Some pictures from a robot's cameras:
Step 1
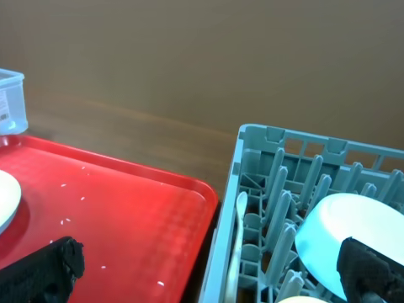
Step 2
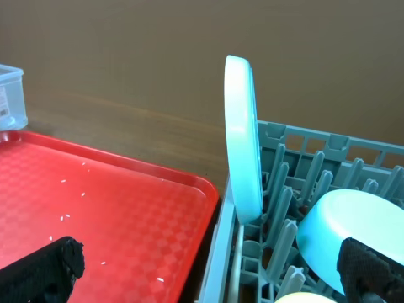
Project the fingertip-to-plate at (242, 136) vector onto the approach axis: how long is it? 3.9 inches
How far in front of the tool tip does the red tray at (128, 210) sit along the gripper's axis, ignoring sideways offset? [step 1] 8.9 inches
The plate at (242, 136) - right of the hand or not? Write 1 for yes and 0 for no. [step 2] 1
